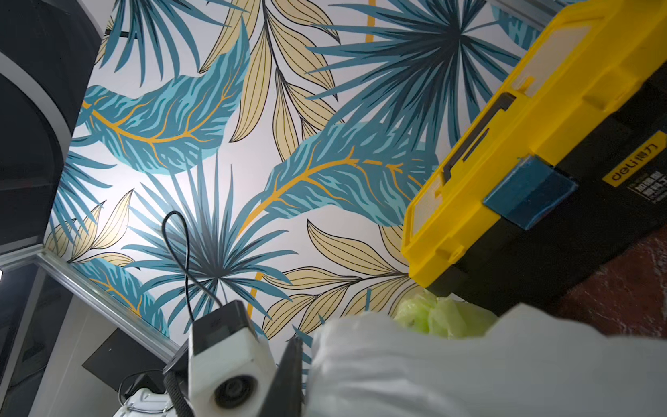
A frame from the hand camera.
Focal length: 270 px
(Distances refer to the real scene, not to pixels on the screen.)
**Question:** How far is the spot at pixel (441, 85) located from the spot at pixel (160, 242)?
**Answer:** That's roughly 725 mm.

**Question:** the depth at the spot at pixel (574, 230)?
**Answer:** Somewhere near 315 mm.

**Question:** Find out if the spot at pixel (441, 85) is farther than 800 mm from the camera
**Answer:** no

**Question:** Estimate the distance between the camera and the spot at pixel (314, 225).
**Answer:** Approximately 610 mm.

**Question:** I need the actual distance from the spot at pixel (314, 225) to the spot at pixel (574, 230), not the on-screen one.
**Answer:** My estimate is 427 mm.

